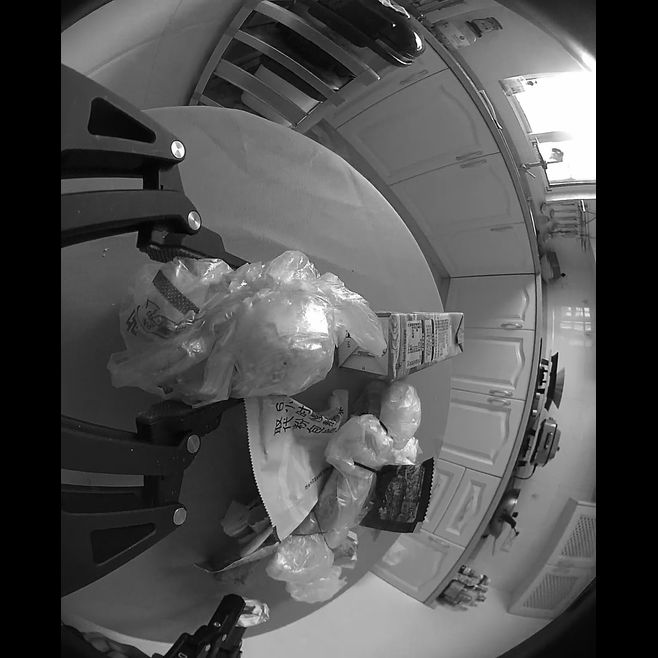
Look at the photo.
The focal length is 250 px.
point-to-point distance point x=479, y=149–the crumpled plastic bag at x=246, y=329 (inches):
50.8
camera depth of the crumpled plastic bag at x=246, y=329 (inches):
3.5
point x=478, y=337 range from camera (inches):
53.0
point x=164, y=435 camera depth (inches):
2.8
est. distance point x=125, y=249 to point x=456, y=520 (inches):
59.8
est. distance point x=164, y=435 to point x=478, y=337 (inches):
66.3
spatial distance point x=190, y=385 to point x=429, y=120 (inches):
50.1
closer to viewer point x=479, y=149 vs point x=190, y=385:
point x=190, y=385
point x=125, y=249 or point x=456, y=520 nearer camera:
point x=125, y=249
